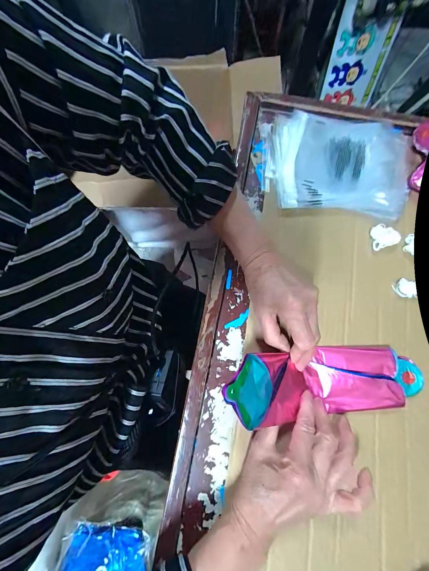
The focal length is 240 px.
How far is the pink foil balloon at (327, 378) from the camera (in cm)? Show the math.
Edges: (223, 398), (419, 368)
Actual size ~ 24.1 cm
Apparent size = sqrt((419 - 223)**2 + (398 - 368)**2) = 198 px
Depth = focal length * actual size / apparent size = 240 * 24.1 / 198 = 29.2 cm
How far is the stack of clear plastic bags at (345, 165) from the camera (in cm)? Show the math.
Edges: (265, 166), (408, 165)
Actual size ~ 22.3 cm
Apparent size = sqrt((408 - 265)**2 + (166 - 165)**2) = 143 px
Depth = focal length * actual size / apparent size = 240 * 22.3 / 143 = 37.4 cm
